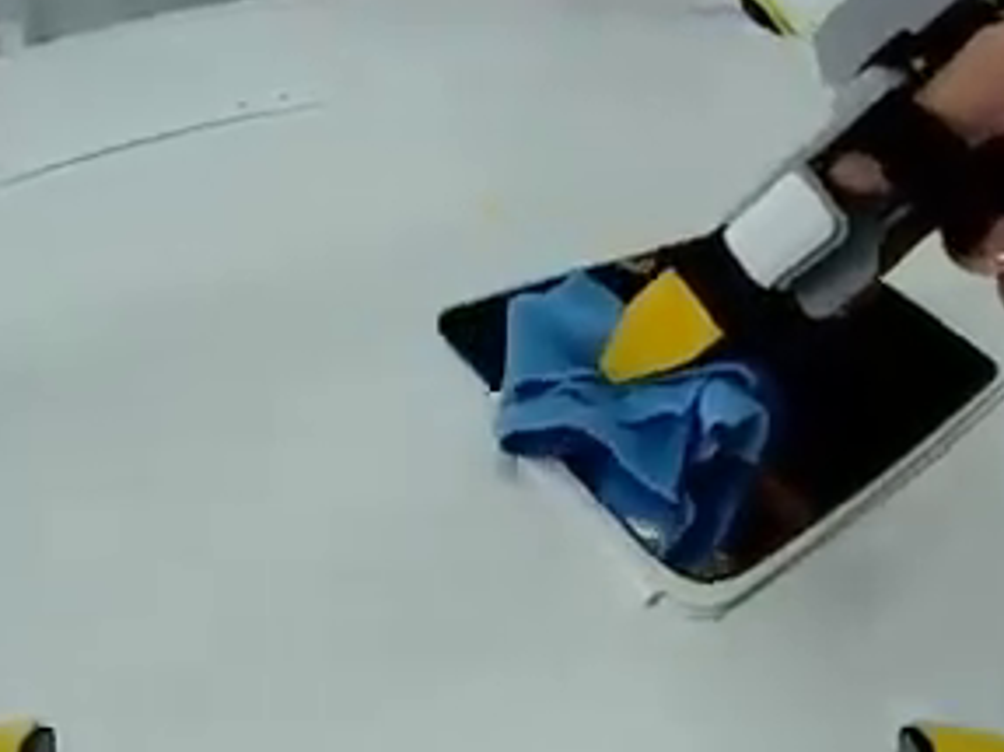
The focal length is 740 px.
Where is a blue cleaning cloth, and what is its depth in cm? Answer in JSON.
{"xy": [662, 449], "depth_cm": 22.8}
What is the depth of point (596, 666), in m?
0.203
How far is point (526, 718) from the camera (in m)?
0.191
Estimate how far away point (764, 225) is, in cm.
19.0
